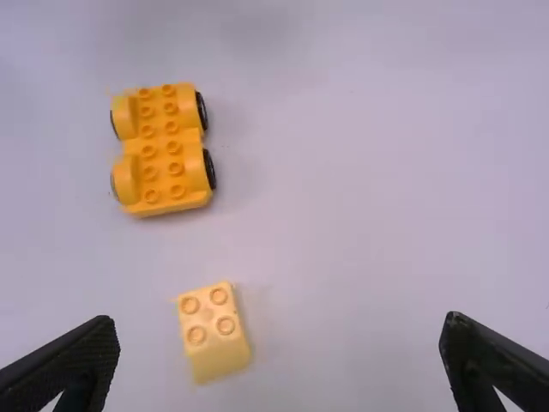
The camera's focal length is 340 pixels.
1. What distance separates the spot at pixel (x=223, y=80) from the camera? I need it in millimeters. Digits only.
268
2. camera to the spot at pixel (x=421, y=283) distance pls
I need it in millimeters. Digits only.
206
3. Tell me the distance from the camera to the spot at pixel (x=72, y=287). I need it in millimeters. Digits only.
208
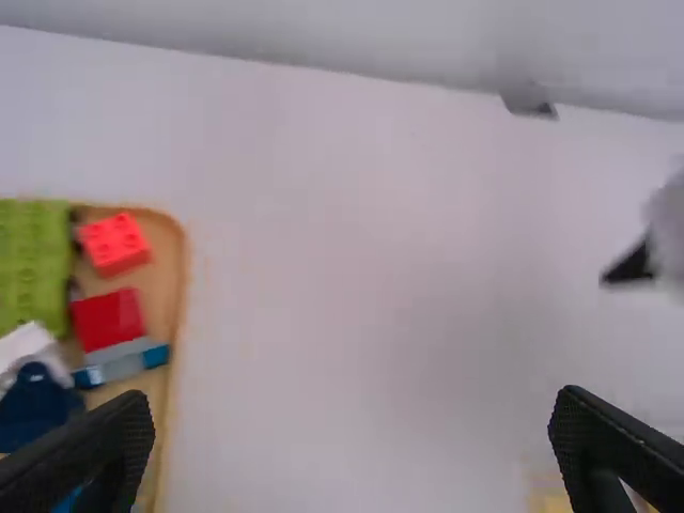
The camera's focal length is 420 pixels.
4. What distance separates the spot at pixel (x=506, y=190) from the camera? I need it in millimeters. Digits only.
393
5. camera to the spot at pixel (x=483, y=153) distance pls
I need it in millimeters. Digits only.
413
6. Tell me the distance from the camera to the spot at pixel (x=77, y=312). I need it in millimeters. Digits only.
225
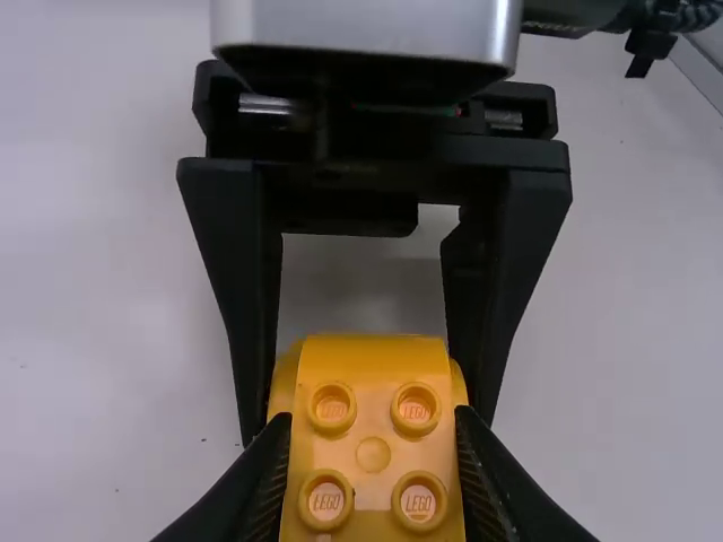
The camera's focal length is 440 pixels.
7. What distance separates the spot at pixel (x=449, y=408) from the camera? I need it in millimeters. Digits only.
88
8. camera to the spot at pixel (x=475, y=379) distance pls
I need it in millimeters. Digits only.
126
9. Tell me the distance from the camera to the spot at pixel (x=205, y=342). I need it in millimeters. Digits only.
160
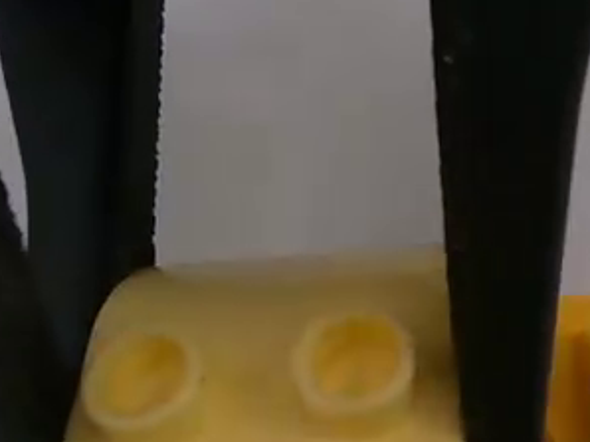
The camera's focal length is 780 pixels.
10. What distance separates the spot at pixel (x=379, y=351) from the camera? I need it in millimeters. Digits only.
63
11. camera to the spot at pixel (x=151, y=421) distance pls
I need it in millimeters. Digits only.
61
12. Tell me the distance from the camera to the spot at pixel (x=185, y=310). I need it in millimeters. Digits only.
71
